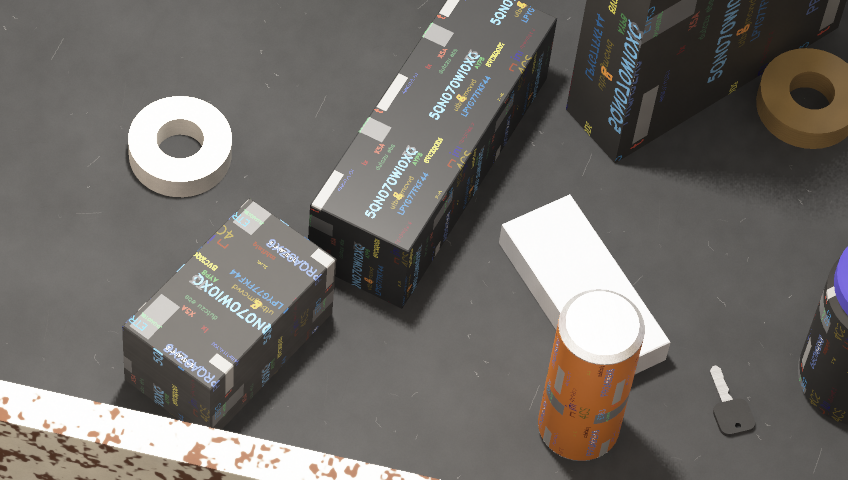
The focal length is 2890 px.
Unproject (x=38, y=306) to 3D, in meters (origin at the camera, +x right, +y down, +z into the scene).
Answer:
(-0.252, 0.043, 1.892)

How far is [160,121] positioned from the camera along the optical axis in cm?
195.3

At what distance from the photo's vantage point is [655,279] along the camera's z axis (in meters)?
1.935

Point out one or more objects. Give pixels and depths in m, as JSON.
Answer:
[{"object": "can", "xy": [590, 374], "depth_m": 1.759}]

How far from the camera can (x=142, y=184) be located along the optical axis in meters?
1.948

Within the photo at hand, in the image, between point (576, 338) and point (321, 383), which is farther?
point (321, 383)

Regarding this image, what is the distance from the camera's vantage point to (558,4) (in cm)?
205.1

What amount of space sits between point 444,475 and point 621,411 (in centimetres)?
12.2

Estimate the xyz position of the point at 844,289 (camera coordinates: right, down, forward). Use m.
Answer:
(0.260, 0.031, 1.787)

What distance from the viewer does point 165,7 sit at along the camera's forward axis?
2.027 meters

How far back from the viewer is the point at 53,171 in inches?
76.72

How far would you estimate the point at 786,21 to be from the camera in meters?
1.987

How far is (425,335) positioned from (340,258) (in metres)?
0.075

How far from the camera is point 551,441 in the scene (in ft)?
6.064

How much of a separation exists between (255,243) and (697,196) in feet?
1.054

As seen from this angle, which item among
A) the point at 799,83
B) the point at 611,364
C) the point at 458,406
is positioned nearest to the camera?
the point at 611,364

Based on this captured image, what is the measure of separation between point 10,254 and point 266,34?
0.249 meters

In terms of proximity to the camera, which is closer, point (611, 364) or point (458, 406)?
point (611, 364)
